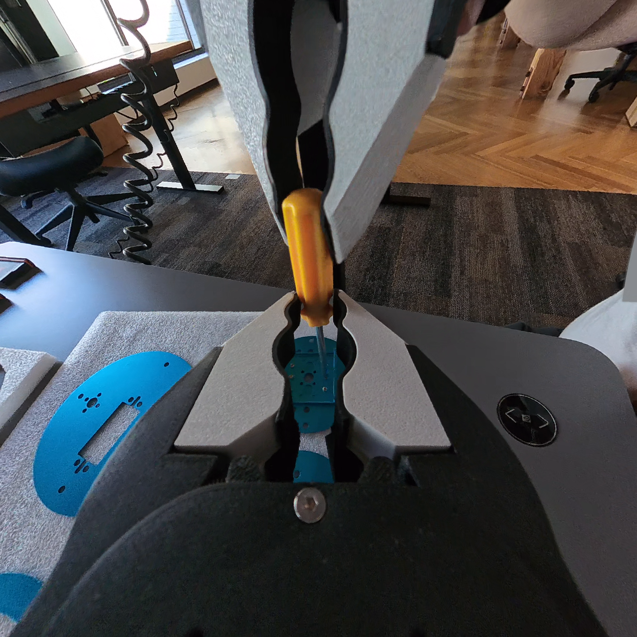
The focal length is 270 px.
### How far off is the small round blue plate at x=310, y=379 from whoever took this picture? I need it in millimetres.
209 millimetres

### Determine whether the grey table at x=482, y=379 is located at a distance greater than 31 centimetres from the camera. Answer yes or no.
no

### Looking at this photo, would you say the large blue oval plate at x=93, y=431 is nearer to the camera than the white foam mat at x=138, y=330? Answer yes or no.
yes

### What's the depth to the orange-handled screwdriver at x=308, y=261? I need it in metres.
0.107 metres

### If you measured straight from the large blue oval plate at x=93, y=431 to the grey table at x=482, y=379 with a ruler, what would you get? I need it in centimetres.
29.6 centimetres

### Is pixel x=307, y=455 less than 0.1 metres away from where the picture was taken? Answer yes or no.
no

